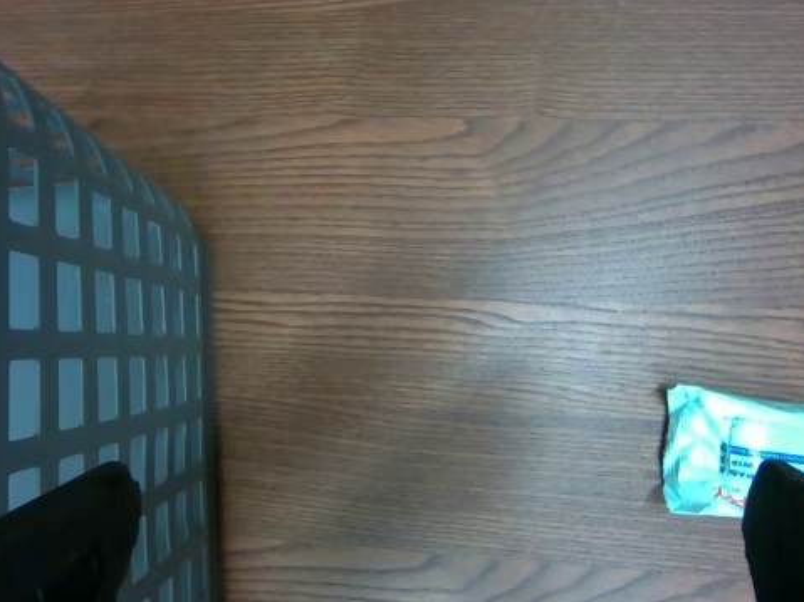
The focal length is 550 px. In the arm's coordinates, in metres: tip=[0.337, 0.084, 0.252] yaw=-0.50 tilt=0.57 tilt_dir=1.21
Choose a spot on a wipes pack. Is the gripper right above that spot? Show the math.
Wipes pack: pixel (734, 431)
Going straight down, the gripper lands at: (459, 397)
Offset right in the image ≈ 0.159 m
Offset up in the image ≈ -0.017 m
Image right, in the arm's axes = (cos(yaw), sin(yaw)) = (cos(-0.50), sin(-0.50)) = (0.878, -0.479)
Image up, in the arm's axes = (-sin(yaw), cos(yaw)) = (0.479, 0.878)
Move = offset right × image right + offset up × image up = 0.159 × (0.878, -0.479) + (-0.017) × (0.479, 0.878) = (0.131, -0.091) m
Goal = tip + move = (0.337, 0.084) + (0.131, -0.091) = (0.468, -0.007) m
Length of the move = √(0.131² + (-0.091)²) = 0.160 m
Lined up (within 0.02 m)? 0.160 ≥ 0.02, so no
